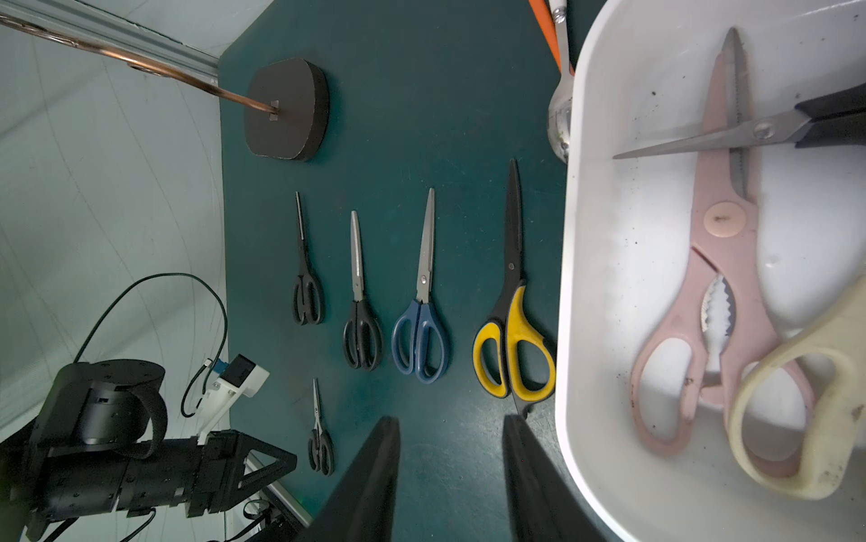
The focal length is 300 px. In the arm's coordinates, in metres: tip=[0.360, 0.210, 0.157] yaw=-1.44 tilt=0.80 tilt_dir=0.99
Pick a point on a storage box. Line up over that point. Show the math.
Storage box: at (604, 328)
Going straight down, the gripper lands at: (577, 350)
Gap right in the picture ≈ 0.021 m
Gap up in the picture ≈ 0.018 m
Picture right, in the arm's axes = (cos(yaw), sin(yaw)) = (cos(-1.44), sin(-1.44)) = (0.130, -0.991)
Picture up, in the arm's axes = (-sin(yaw), cos(yaw)) = (0.991, 0.130)
Move = gap right × picture right + gap up × picture up = 0.021 × (0.130, -0.991) + 0.018 × (0.991, 0.130) = (0.021, -0.018) m
New position = tip + move = (0.360, 0.210) + (0.021, -0.018) = (0.381, 0.192) m
Distance to move = √(0.021² + (-0.018)²) = 0.028 m
Lined up before the move (within 0.02 m)? 0.028 ≥ 0.02, so no
